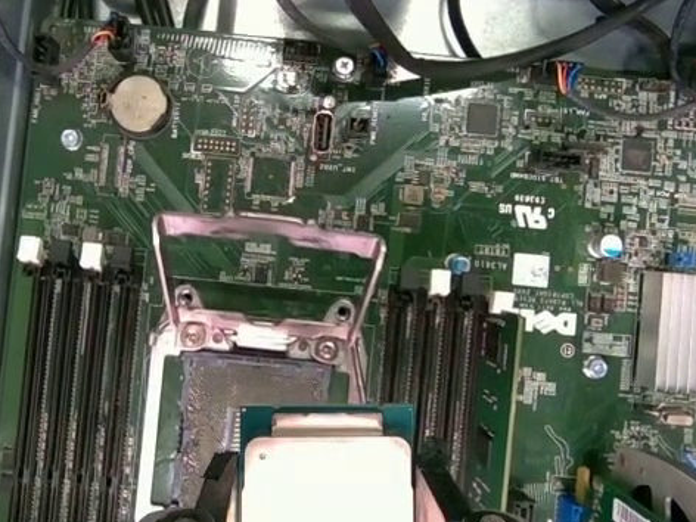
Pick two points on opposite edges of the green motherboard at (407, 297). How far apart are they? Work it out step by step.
True size ≈ 22.6 cm
Edge pixels: (11, 297), (640, 297)
Apparent size = 640 − 11 = 629 px
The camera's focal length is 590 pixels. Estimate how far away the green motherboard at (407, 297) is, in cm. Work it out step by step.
Depth = focal length × true size ÷ apparent size = 590 × 22.6 ÷ 629 = 21.2 cm
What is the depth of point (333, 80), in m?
0.212
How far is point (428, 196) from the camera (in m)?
0.211
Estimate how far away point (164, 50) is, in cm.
21.1
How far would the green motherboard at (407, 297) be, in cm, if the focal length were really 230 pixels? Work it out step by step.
Depth = focal length × true size ÷ apparent size = 230 × 22.6 ÷ 629 = 8.3 cm
